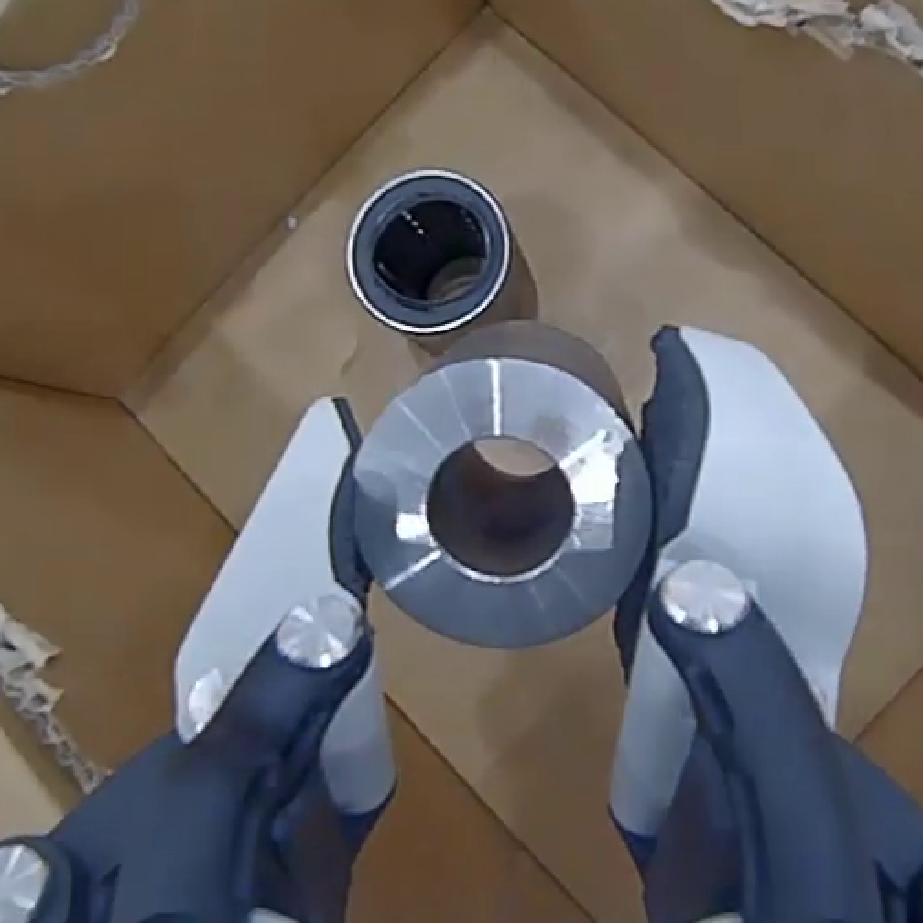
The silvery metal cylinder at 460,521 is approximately 35 millimetres in width.
